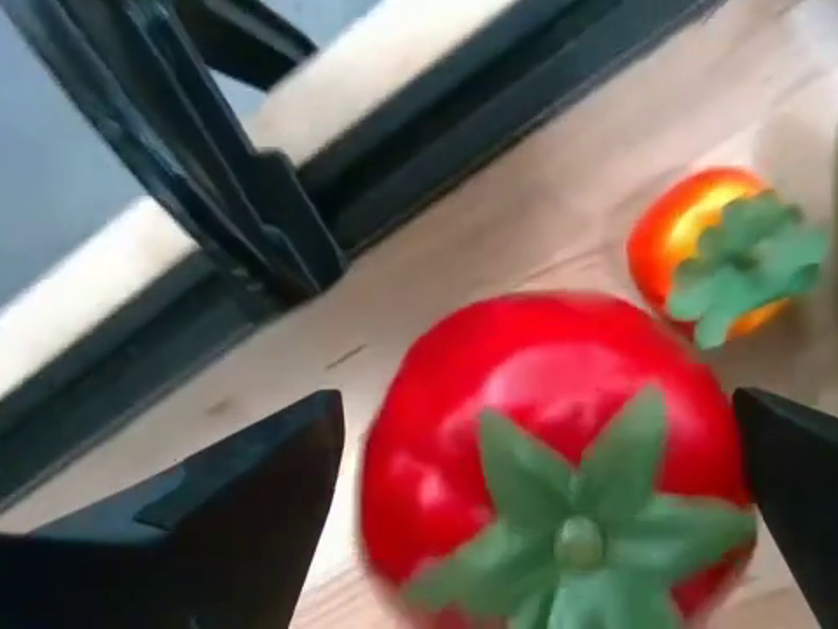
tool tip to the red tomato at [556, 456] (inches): 1
